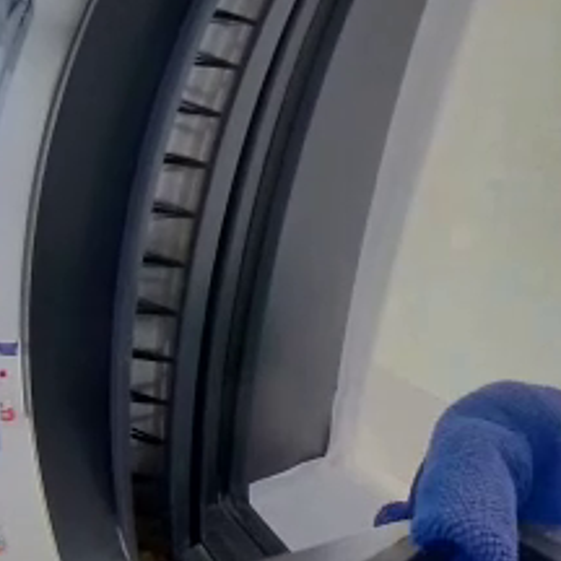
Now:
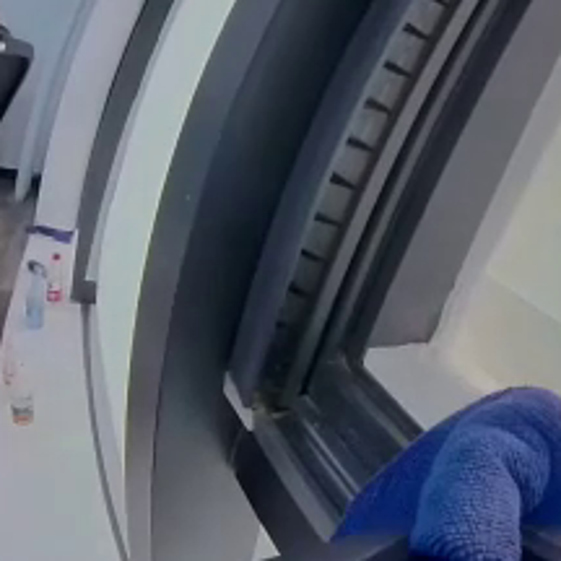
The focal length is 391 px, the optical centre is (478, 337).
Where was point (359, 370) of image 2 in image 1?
[246, 512]
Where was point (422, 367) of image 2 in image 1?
[323, 483]
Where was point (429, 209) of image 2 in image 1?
[273, 312]
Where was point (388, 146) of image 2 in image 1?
[202, 252]
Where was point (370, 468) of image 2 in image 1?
out of view
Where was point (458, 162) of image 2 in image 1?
[294, 249]
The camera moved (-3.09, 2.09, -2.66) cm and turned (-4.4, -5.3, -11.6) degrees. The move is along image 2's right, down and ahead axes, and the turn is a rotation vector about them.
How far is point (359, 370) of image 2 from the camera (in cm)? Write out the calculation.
In image 1: (246, 512)
Lens distortion: too large to triangulate
Depth ≈ 15.7 cm
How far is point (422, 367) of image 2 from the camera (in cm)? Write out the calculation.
In image 1: (323, 483)
Lens distortion: too large to triangulate
Depth ≈ 17.6 cm
